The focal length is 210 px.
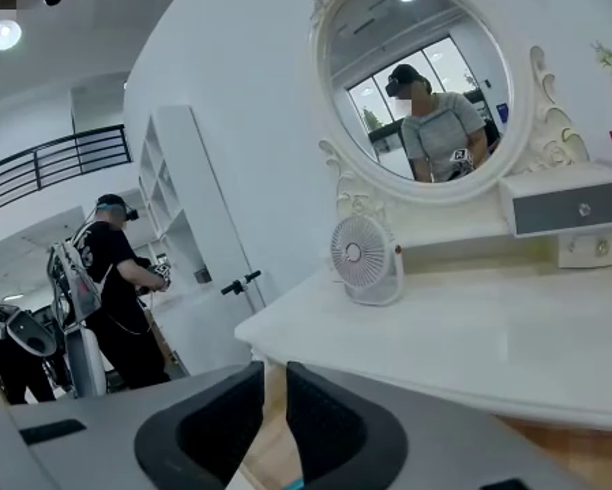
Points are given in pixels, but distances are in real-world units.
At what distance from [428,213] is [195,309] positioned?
105.0 cm

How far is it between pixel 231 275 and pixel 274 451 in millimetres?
976

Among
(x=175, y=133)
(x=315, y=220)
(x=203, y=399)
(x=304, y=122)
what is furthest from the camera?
(x=175, y=133)

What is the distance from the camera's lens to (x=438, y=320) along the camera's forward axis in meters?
0.310

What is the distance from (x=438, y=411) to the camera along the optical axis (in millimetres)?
190

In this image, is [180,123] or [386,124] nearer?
[386,124]

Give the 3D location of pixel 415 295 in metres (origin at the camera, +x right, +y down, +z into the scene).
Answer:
(0.229, 0.100, 0.407)

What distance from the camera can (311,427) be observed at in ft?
0.248

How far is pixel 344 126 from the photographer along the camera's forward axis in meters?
0.576

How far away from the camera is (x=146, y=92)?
4.659ft

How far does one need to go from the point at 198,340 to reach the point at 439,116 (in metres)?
1.286

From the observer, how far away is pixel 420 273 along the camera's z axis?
482 mm

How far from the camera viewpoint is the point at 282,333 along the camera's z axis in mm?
428

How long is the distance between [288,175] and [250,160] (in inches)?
9.70

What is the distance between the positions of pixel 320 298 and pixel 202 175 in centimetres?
99.0

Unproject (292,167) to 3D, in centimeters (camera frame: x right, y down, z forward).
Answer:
(-4.5, -28.9, 74.6)

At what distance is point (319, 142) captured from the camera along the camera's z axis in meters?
0.607

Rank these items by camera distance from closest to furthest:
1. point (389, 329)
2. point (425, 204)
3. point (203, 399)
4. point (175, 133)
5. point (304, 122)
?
point (203, 399)
point (389, 329)
point (425, 204)
point (304, 122)
point (175, 133)

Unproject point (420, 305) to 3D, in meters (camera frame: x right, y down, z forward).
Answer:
(0.221, 0.110, 0.369)

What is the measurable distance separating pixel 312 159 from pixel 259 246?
0.562 m

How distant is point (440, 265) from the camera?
0.480 metres

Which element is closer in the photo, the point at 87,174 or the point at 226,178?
the point at 226,178

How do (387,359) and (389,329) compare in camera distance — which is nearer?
(387,359)
